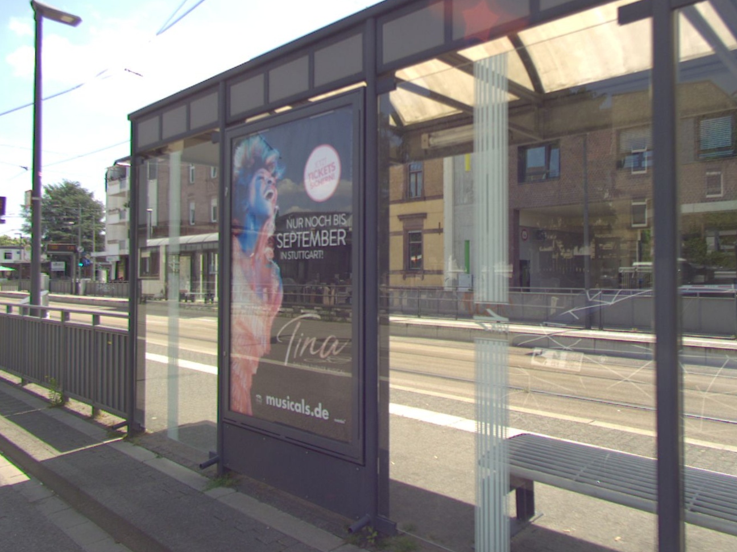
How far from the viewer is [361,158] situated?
276 cm

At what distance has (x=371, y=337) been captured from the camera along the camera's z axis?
1490 centimetres

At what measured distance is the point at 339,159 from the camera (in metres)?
2.98

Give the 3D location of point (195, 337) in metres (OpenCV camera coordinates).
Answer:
(-4.61, 1.58, 15.52)

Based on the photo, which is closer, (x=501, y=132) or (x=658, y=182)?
(x=658, y=182)

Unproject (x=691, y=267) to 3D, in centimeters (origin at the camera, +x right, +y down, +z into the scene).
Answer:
(102, -3, 175)

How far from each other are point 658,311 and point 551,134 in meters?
2.43

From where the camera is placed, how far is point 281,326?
59.8 ft

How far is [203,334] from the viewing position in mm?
16331

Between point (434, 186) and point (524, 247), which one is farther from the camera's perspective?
point (434, 186)

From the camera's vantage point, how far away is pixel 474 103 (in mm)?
2350

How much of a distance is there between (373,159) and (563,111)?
1925mm

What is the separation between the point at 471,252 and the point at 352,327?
13810 mm

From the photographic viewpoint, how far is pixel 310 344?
535 inches

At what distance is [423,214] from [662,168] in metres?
1.06

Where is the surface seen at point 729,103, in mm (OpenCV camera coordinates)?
(2118, -988, 3191)

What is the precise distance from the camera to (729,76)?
3.25 meters

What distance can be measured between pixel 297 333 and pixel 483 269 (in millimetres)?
14454

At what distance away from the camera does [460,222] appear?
2.45 metres

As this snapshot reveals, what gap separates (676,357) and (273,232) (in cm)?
905

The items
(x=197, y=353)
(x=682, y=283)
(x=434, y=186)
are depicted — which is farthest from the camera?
(x=197, y=353)

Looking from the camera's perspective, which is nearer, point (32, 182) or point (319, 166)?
point (319, 166)

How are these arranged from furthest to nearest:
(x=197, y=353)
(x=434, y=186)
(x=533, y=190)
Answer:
(x=197, y=353) → (x=434, y=186) → (x=533, y=190)
